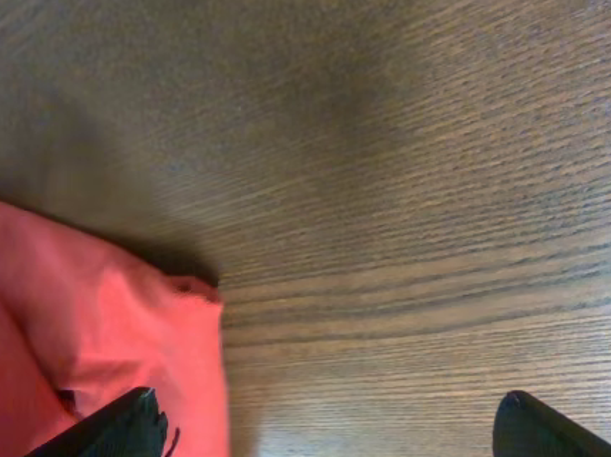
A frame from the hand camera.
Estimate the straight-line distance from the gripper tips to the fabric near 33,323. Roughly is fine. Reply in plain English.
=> From the fingertips, the distance to the fabric near 33,323 comes to 19 centimeters.
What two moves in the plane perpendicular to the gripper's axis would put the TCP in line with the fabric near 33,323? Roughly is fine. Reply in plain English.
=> In the gripper frame, pointing the fingers straight at the fabric near 33,323 calls for a shift of 14 centimeters to the left and 5 centimeters down.
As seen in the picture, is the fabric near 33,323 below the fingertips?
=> No.
